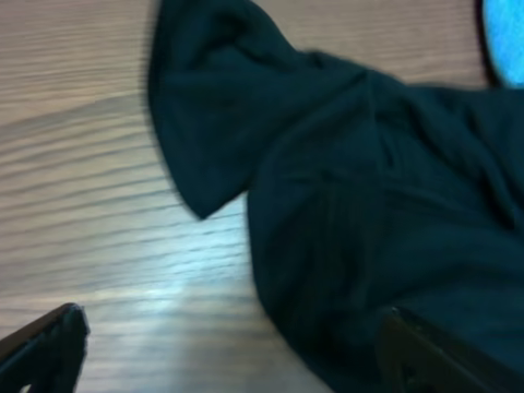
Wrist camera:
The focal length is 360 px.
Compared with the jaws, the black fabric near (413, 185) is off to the right.
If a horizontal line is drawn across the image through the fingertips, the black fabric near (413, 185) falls above it.
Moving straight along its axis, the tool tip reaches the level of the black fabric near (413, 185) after 10.6 centimeters.
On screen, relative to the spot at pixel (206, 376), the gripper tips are higher.
